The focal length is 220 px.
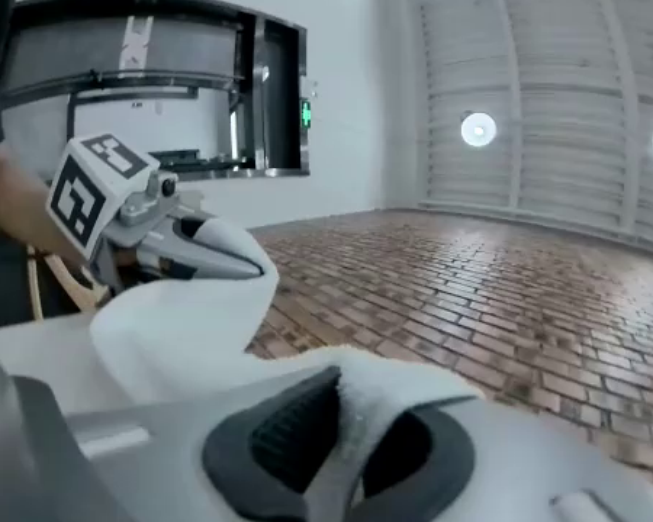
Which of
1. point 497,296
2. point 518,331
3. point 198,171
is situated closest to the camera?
point 518,331

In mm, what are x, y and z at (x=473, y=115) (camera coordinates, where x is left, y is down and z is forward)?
(-2477, -2529, 2866)

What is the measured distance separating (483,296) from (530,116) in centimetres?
404.4

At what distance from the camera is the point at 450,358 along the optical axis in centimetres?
44.1

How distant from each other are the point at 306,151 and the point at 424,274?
2266mm

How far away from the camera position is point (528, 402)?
0.935 feet

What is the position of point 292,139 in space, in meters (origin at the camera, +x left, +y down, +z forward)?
(0.438, -1.487, 2.501)

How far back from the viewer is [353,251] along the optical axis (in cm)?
128.1

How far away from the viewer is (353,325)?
600mm

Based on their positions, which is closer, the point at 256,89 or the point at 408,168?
the point at 256,89

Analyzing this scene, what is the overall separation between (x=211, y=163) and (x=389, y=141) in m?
2.956

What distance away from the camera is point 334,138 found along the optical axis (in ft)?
9.264

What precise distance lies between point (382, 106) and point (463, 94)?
152.3cm

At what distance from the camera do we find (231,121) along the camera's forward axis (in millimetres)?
2128

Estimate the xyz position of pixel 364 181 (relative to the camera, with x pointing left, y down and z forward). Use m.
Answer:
(-0.589, -1.241, 3.277)

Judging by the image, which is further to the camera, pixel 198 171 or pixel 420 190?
pixel 420 190

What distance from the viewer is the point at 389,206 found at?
12.214 feet

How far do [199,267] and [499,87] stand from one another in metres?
4.757

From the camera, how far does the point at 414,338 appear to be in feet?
1.720

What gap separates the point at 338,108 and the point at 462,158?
2.304 m

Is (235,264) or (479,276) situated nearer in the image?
(235,264)

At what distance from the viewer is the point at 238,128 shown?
86.34 inches

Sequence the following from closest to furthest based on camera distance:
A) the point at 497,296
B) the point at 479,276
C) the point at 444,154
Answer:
the point at 497,296 < the point at 479,276 < the point at 444,154
